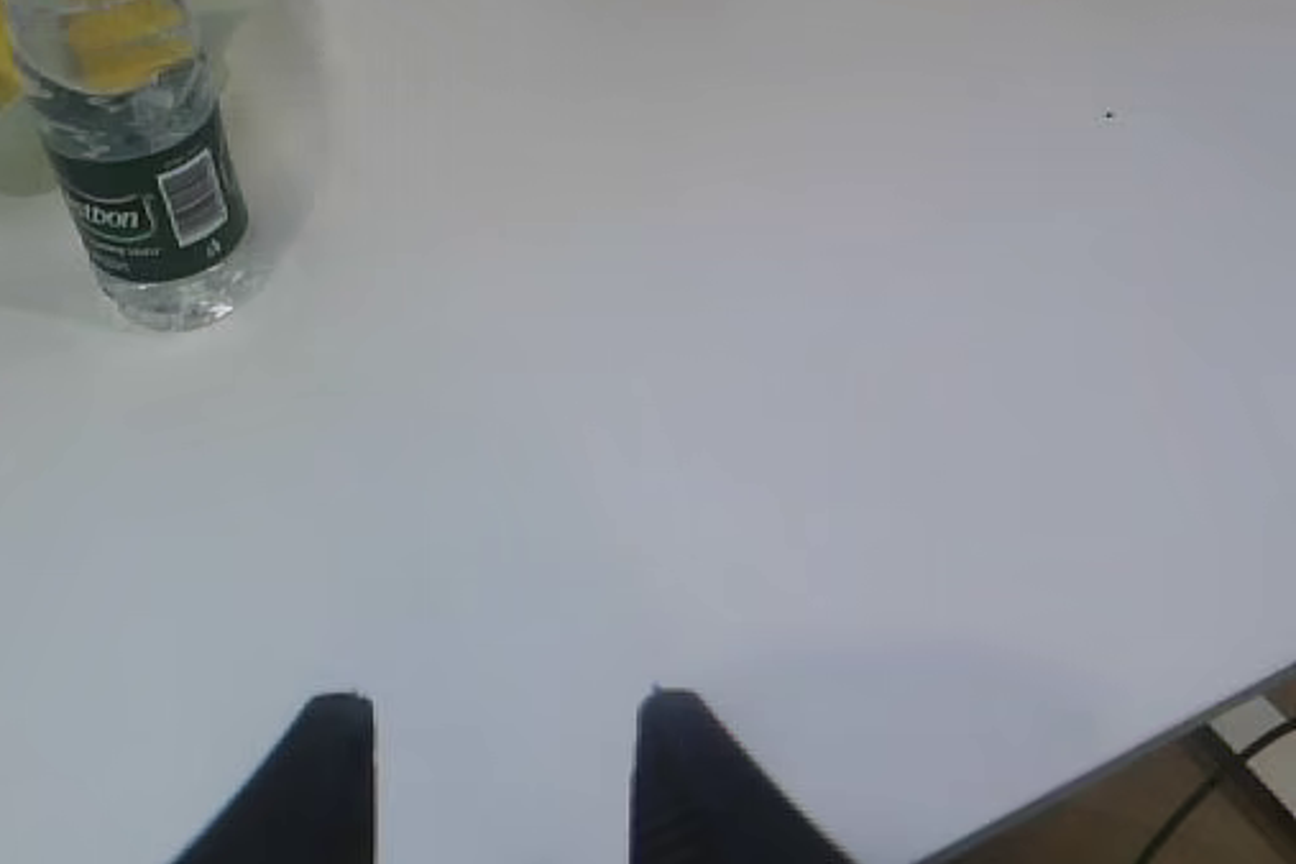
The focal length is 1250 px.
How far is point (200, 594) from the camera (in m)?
0.393
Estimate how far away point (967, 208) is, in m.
0.480
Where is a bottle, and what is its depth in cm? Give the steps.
Location: (106, 37)
Opposite edges: (40, 125), (210, 68)
Size in pixels = sqrt((210 - 40)^2 + (125 - 68)^2) = 179 px
Real size ≈ 5.5 cm
Depth = focal length * real size / size in pixels = 1250 * 5.5 / 179 = 38.4 cm
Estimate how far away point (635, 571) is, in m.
0.389
